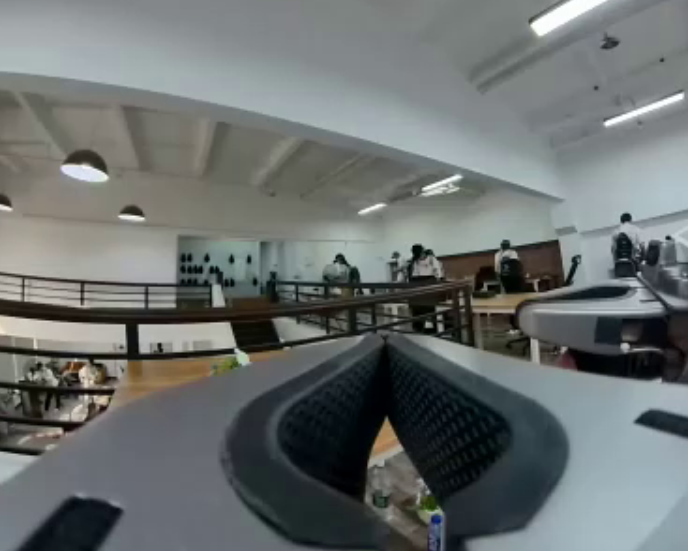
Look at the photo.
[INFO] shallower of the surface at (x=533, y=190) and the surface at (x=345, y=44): the surface at (x=345, y=44)
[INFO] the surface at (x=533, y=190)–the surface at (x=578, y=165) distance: 172 cm
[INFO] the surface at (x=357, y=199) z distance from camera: 655 cm
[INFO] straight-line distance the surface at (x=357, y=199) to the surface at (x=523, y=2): 524 cm
